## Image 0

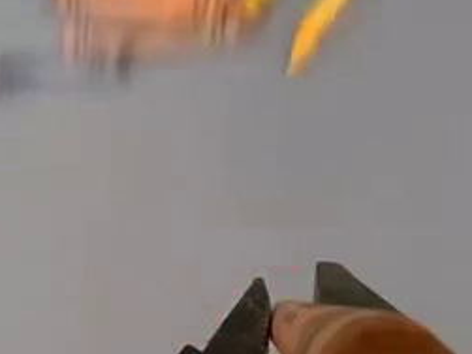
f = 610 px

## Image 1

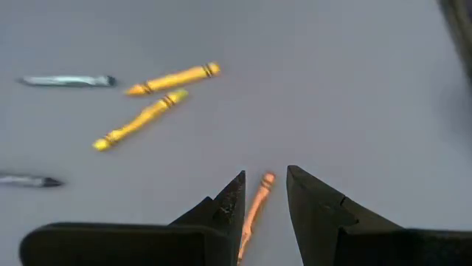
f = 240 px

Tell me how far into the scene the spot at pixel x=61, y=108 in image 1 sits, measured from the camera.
22.5 centimeters.
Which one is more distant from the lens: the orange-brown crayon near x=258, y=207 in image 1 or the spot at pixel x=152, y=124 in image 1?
The spot at pixel x=152, y=124 in image 1 is farther.
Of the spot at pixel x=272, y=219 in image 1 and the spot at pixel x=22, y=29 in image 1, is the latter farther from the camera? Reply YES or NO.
YES
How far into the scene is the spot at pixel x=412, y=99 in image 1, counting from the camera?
22.8 centimeters or so.
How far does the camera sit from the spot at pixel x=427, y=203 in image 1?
Looks like 19.2 centimeters.
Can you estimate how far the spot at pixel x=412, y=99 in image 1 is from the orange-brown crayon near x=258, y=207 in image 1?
Around 18.2 centimeters, point to point.
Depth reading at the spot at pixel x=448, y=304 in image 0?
Around 21.1 centimeters.
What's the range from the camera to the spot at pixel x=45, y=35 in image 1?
Looks like 25.8 centimeters.
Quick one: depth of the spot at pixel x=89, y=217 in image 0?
It's 23.9 centimeters away.
